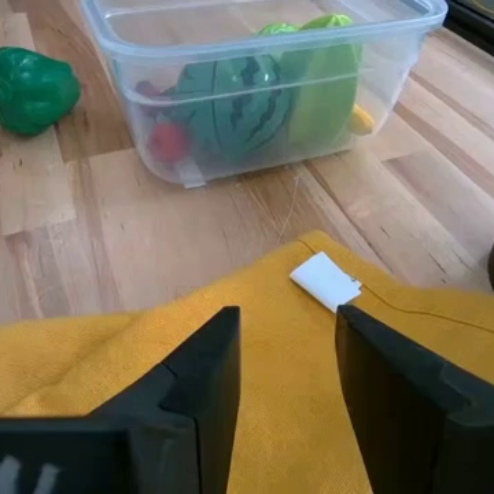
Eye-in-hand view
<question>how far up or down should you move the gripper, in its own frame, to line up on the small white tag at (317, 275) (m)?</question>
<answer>For the arm to point straight at the small white tag at (317, 275), its up/down shift in the tool frame is 0.021 meters down.</answer>
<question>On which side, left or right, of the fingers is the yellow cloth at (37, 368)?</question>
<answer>For the yellow cloth at (37, 368), it's left.</answer>
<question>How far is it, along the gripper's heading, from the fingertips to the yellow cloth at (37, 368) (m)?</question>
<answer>0.030 meters in the pointing direction.</answer>
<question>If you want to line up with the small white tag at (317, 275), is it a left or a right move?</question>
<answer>I'm going with right.</answer>
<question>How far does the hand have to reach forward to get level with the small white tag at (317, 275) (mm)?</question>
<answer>Around 79 millimeters forward.</answer>
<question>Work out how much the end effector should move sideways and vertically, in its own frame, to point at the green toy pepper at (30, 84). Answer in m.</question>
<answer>Move the gripper 0.131 meters to the left and 0.054 meters up.</answer>
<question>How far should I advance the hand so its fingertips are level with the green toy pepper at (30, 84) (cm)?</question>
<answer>16.7 centimeters in the pointing direction.</answer>
